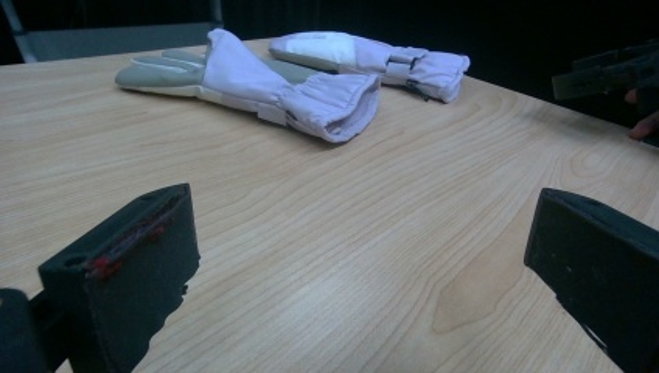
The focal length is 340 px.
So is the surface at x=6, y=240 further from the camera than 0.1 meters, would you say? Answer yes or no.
Yes.
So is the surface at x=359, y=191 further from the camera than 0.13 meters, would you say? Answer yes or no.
Yes.
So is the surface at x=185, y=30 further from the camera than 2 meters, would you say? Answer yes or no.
No.
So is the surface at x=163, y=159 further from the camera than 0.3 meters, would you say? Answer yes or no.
No.
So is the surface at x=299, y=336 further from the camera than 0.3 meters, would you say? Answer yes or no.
No.
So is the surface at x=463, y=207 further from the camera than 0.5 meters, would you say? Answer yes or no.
No.
